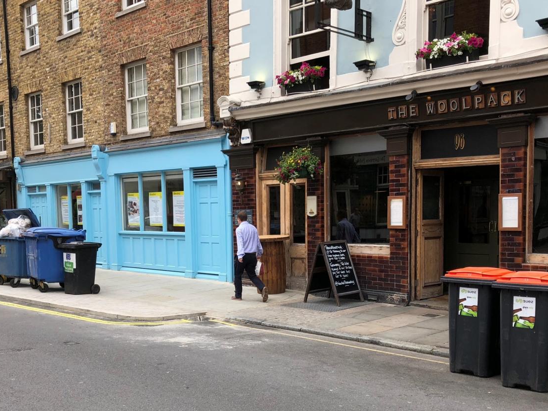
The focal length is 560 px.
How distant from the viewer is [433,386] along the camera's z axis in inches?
223

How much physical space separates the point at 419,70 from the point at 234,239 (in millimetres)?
5697

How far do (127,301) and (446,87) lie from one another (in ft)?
23.2

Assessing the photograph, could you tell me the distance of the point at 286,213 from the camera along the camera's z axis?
12030 millimetres

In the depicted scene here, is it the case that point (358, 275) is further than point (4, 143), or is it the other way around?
point (4, 143)

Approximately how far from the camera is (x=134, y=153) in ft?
49.9

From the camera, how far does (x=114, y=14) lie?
15.5m

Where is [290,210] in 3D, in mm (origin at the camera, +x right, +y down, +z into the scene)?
(353, 100, 11938)

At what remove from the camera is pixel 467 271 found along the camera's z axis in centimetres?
617

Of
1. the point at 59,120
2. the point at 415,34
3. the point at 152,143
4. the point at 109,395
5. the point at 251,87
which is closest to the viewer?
the point at 109,395

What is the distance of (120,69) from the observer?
15486 mm

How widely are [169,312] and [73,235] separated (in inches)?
147

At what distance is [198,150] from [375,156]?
481cm

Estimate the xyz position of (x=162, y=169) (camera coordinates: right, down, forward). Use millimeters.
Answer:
(-2888, -932, 14480)

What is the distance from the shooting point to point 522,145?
850 centimetres

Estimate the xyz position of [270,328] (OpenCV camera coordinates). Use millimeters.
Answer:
(-58, 1895, 8649)

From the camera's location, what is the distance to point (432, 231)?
10.4m

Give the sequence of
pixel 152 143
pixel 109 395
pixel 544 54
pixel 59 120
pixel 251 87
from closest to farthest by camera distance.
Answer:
pixel 109 395, pixel 544 54, pixel 251 87, pixel 152 143, pixel 59 120

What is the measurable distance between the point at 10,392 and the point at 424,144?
741 centimetres

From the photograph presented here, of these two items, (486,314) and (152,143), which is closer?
(486,314)

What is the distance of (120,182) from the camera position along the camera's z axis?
1603 cm

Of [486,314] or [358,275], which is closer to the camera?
[486,314]

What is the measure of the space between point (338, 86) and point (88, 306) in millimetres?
6266
